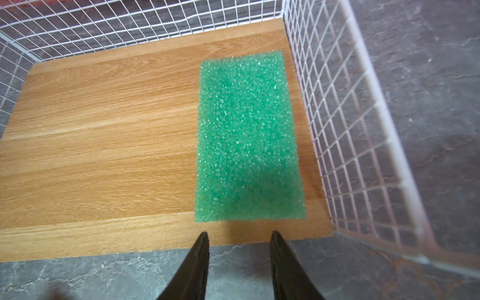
Does the bottom board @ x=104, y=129 appear on the right-hand side relative to the gripper?
=> no
After going 2 centimetres forward, am I still short of the green sponge?
=> yes
sideways + vertical offset from gripper axis to the green sponge
=> right by 0.8 centimetres / up by 4.2 centimetres
